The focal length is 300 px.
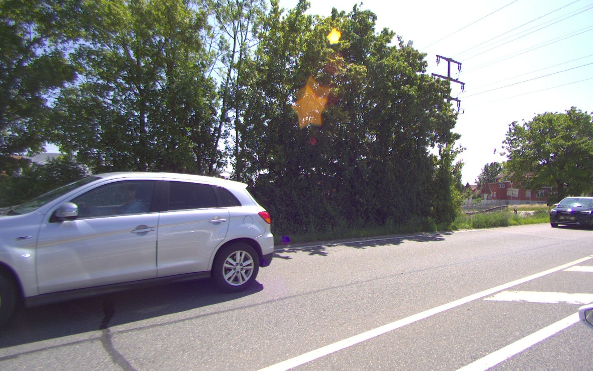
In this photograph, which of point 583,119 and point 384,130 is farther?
point 583,119

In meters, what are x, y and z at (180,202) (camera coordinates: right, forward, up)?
(-1.59, 4.08, -0.19)

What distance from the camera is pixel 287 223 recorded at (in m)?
4.79

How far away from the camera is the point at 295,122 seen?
12.1m

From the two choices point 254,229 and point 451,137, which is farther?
point 451,137

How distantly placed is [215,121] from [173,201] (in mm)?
5945

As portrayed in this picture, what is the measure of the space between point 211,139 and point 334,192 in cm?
507

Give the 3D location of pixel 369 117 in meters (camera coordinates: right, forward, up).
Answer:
(2.63, 11.35, 2.50)

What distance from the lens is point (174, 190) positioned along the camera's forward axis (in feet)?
13.8

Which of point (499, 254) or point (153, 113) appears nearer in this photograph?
point (499, 254)

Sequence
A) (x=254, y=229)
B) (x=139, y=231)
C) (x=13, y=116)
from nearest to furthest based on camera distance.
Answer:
1. (x=139, y=231)
2. (x=254, y=229)
3. (x=13, y=116)

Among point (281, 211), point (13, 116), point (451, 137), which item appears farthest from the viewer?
point (451, 137)

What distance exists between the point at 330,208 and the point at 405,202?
186 inches

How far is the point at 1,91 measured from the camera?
651cm

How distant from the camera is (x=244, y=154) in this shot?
11.5 metres

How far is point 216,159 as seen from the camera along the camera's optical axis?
31.1ft

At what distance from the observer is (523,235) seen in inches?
424

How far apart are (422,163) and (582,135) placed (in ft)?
95.8

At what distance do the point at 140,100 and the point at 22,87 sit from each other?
258 centimetres

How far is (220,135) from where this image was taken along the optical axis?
9164 mm

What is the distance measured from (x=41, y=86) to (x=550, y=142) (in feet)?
140

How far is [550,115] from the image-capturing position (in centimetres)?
3534

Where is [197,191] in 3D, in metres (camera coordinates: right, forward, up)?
(-1.33, 4.01, -0.04)
